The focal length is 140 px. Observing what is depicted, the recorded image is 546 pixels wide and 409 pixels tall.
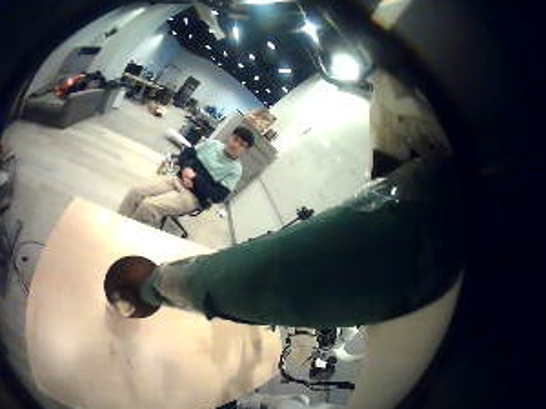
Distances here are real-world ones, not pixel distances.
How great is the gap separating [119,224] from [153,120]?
13.351 feet

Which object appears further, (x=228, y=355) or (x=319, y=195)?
(x=319, y=195)

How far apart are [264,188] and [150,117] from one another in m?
3.734

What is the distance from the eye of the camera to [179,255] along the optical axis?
0.441 meters

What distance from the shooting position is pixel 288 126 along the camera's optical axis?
280.4 cm

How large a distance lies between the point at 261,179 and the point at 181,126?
3360 millimetres

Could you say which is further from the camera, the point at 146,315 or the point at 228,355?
the point at 228,355

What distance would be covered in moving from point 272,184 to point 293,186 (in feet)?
1.282

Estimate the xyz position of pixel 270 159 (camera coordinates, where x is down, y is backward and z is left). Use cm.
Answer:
(-79.4, -245.1, 1.8)

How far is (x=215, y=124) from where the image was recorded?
139.29 inches

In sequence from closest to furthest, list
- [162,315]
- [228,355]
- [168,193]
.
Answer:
[162,315] → [228,355] → [168,193]

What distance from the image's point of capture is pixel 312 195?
1736mm

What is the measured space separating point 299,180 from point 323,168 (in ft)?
1.167

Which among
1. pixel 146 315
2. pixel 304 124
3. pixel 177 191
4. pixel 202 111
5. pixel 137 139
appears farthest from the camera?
pixel 202 111

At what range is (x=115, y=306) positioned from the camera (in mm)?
79

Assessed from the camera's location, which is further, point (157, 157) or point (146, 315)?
point (157, 157)

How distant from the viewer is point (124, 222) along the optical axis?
29.6 cm

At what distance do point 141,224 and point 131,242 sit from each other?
0.099 m

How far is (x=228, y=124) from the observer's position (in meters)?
2.052

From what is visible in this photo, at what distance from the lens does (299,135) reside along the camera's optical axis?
2.465 meters

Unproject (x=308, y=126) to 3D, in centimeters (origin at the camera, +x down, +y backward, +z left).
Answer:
(-139.3, -242.5, -72.0)

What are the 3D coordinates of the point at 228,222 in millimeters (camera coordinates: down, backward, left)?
(309, -2290, 763)

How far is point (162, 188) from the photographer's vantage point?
2.549 ft
